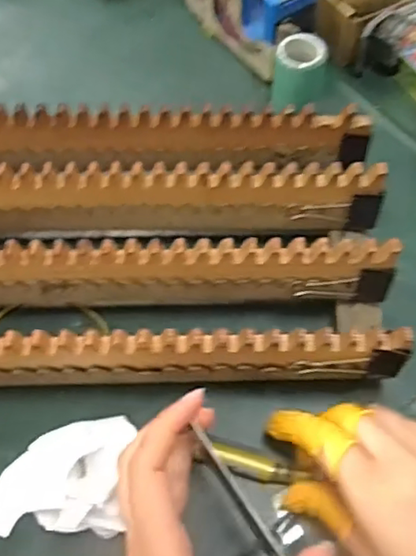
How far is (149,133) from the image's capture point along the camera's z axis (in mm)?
407

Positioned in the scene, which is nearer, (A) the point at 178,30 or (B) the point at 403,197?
(B) the point at 403,197

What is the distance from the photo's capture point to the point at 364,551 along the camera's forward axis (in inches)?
11.81

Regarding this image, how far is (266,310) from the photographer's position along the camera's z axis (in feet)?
1.328

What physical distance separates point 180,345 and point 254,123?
0.539 ft

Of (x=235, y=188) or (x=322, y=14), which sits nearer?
(x=235, y=188)

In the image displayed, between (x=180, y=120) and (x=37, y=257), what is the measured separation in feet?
0.437

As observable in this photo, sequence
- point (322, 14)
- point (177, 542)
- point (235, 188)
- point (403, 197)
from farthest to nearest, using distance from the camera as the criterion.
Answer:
point (322, 14) > point (403, 197) > point (235, 188) > point (177, 542)

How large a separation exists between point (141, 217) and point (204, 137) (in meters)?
0.071

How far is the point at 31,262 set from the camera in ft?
1.163

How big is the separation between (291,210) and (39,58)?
0.291 meters

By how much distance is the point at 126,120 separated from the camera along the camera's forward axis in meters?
0.402

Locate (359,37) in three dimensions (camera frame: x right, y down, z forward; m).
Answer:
(0.137, -0.219, 0.504)

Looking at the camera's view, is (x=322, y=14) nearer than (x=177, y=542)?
No

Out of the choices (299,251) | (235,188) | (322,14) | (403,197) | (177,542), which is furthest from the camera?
(322,14)

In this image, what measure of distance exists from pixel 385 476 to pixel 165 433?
0.110 m

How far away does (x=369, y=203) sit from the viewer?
15.10 inches

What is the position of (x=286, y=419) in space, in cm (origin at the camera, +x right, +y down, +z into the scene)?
(4.5, 7.9, 33.4)

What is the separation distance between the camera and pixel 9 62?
0.521m

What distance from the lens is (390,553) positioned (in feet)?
0.931

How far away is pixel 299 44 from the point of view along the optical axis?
0.433 meters

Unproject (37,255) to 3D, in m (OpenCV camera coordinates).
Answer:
(-0.098, -0.014, 0.352)

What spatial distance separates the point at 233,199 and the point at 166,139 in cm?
6.9
